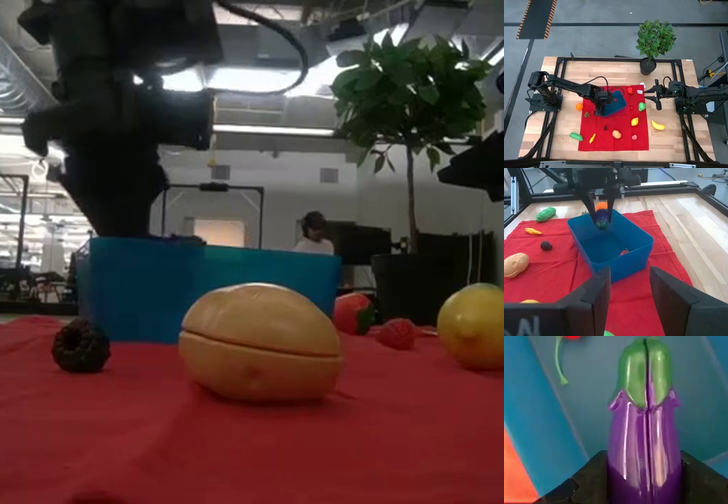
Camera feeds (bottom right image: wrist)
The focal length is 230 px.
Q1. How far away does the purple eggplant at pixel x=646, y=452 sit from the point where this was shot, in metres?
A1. 0.083 m

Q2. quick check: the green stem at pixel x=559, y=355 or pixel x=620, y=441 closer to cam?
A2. pixel x=620, y=441

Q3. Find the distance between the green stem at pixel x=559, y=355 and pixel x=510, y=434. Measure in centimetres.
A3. 7.7 cm

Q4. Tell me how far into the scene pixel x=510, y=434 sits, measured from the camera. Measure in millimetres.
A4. 95 mm

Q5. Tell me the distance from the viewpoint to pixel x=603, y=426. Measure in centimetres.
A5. 15.5 cm

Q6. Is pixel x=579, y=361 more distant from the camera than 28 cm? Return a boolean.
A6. false

